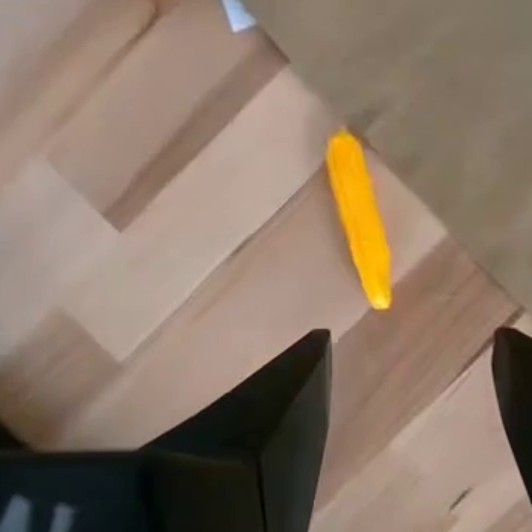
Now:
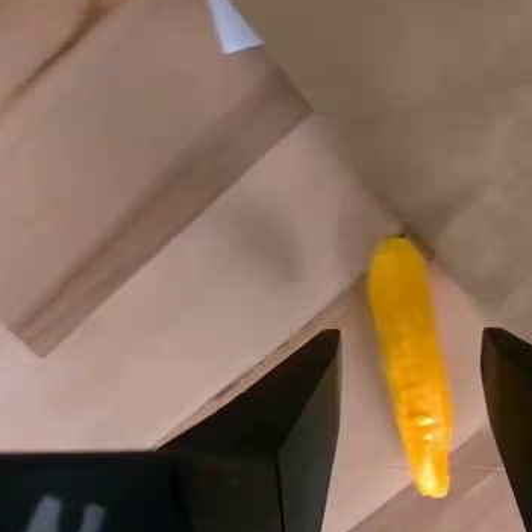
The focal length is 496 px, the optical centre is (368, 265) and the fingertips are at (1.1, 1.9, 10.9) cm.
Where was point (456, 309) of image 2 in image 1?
[385, 177]
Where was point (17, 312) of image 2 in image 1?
[107, 202]
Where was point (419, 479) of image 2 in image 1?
[371, 296]
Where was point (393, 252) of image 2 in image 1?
[338, 137]
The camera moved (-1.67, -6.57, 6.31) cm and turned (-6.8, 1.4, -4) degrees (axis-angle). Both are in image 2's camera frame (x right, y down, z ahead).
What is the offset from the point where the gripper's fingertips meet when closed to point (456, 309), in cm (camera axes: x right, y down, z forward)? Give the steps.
In image 1: (385, 177)
Lens distortion: small
Corrected for the turn = (385, 177) rotated by (6.8, -1.4, 4) degrees = (382, 116)
Shift in y = 116 − 309 = -193 px
Pixels from centre = 116 − 265 = -149 px
Depth = (focal length × move down − pixels from centre × move ahead) / shift = (496 × (-6.57) − (-149) × 6.31) / (-193) = (-3258.72 − (-940.19)) / (-193) = -2318.53 / (-193) = 12.0 cm
Right of the camera = (x − centre x) × depth / focal length = (456 − 368) × 12.0 / 496 = 2.1 cm
Down from the camera = (y − centre y) × depth / focal length = (309 − 265) × 12.0 / 496 = 1.1 cm
From the fingertips = (right, down, depth) − fingertips = (2.1, 1.1, 12.0) − (1.1, 1.9, 10.9) = (1.0, -0.8, 1.1) cm
Is that point where the fingertips would close? maybe
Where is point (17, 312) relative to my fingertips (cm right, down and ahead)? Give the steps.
In image 1: (107, 202)
Lens distortion: small
Corrected for the turn = (107, 202) rotated by (6.8, -1.4, 4) degrees = (92, 120)
Shift in y = 120 − 312 = -192 px
Pixels from centre = 120 − 265 = -145 px
Depth = (focal length × move down − pixels from centre × move ahead) / shift = (496 × (-6.57) − (-145) × 6.31) / (-192) = (-3258.72 − (-914.95)) / (-192) = -2343.77 / (-192) = 12.2 cm
Right of the camera ≈ -8.8 cm
Down from the camera ≈ 1.2 cm
From the fingertips = (right, down, depth) − fingertips = (-8.8, 1.2, 12.2) − (1.1, 1.9, 10.9) = (-9.9, -0.7, 1.3) cm
Is that point where the fingertips would close? no
